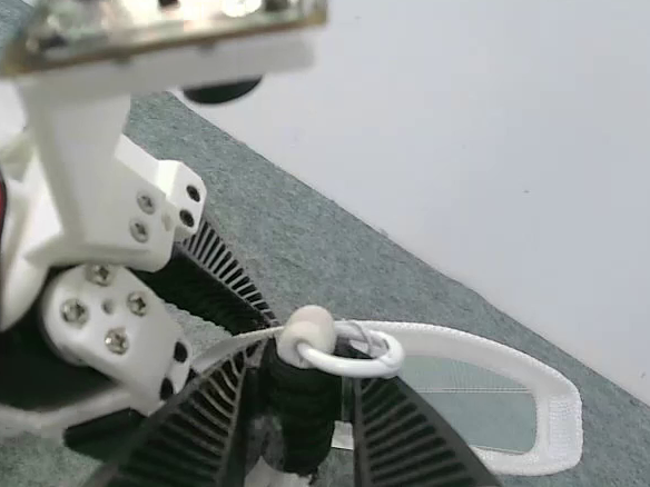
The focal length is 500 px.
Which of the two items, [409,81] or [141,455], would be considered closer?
[141,455]

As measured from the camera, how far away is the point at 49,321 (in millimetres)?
105

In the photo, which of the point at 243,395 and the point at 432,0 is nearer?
the point at 243,395

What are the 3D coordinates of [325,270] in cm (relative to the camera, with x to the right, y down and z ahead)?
(0.1, 2.6, 47.0)

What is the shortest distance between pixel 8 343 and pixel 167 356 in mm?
35

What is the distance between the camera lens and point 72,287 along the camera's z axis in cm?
10.9

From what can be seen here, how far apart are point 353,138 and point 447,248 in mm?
169

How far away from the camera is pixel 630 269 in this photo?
1.672 feet

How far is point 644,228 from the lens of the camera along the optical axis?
48.8cm

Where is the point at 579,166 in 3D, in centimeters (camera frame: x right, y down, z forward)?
(25.0, -7.6, 49.0)

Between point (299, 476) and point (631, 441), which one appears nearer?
point (299, 476)

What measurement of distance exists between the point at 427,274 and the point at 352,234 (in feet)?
0.313

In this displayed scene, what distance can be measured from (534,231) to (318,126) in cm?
26.7

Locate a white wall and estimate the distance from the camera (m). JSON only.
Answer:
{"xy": [470, 117], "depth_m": 0.513}

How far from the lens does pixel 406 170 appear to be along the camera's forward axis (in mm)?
567

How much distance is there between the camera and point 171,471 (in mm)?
84

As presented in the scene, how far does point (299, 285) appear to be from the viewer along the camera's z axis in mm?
440

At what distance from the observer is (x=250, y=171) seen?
20.93 inches
